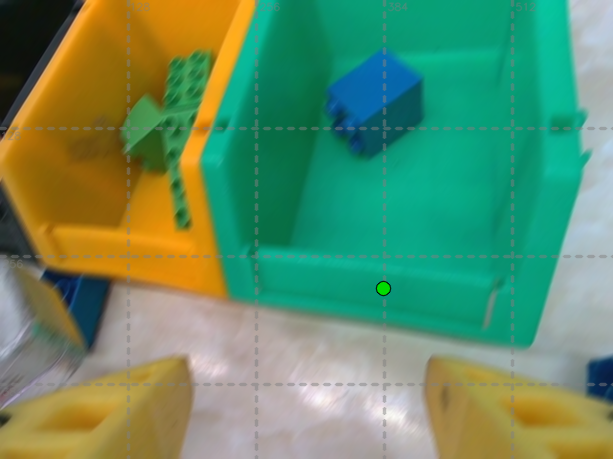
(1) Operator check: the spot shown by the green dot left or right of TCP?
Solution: right
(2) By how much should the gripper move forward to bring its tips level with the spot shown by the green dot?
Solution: 5.0 cm
